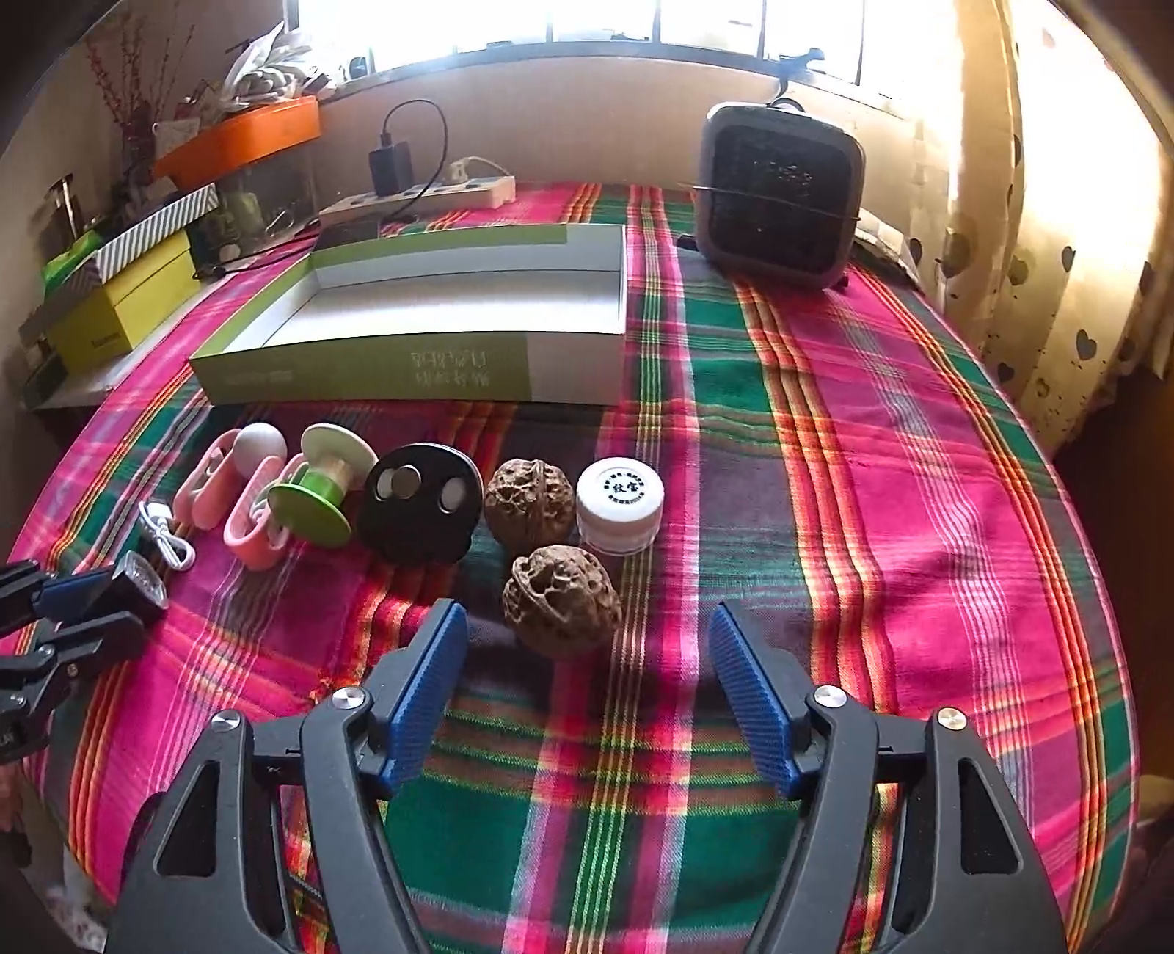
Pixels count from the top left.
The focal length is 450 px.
Measure the walnut near 560,601 to the green-and-white shallow box near 499,312, straight line. [m] 0.193m
Work out which of the walnut near 560,601 and the green-and-white shallow box near 499,312 is closer to the camera. the walnut
Grasp planning: width of the walnut near 560,601? [m] 0.028m
